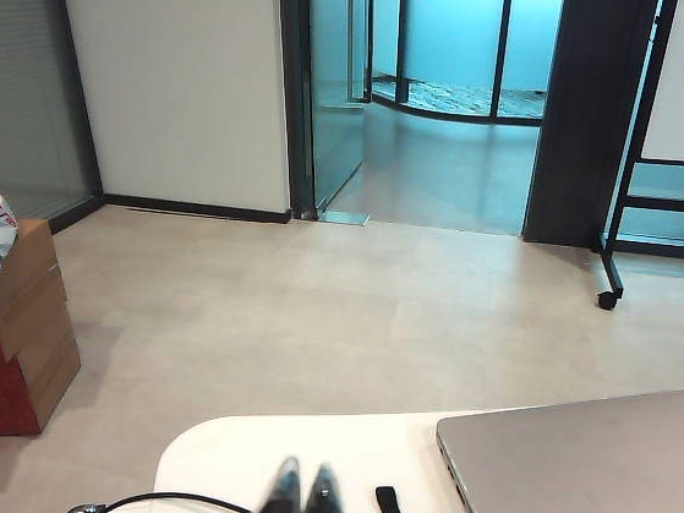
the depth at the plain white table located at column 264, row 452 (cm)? Around 41.9 centimeters.
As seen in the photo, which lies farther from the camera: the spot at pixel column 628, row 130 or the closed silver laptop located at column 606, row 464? The spot at pixel column 628, row 130.
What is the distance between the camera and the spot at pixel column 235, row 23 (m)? Around 2.309 meters.
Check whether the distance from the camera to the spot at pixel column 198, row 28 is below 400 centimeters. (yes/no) Yes.
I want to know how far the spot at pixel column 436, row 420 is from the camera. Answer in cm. Around 44.7 centimeters.
